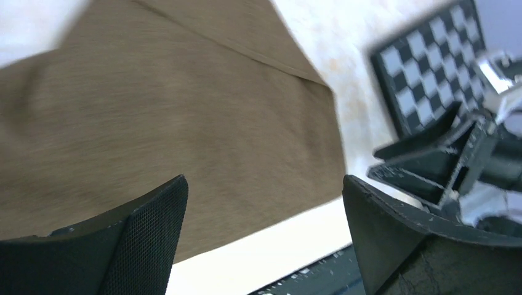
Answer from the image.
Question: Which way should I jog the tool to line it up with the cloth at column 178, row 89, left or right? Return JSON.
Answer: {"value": "left"}

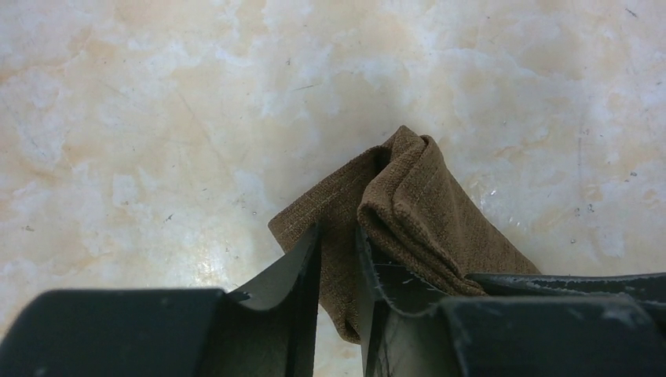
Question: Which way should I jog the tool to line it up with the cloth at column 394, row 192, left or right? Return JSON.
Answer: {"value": "right"}

